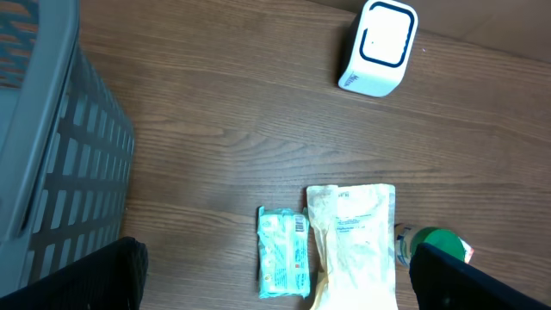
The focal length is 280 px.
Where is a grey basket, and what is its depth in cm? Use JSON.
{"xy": [67, 133], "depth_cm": 18.4}
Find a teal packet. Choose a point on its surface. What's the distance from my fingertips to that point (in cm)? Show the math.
Where the fingertips would meet: pixel (274, 254), depth ≈ 9.5 cm
Teal packet: pixel (284, 224), depth ≈ 40.3 cm
Ahead = object depth − fingertip depth = 40.3 − 9.5 = 30.8 cm
Right of the fingertips ≈ 1.2 cm
Down from the fingertips ≈ 6.5 cm
Total distance = √(ahead² + right² + down²) = √(30.8² + 1.2² + 6.5²) = 31.5 cm
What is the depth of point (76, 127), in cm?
19.5
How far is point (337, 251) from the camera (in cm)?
39.4
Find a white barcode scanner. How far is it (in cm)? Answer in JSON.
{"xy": [383, 28], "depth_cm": 41.4}
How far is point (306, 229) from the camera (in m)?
0.40
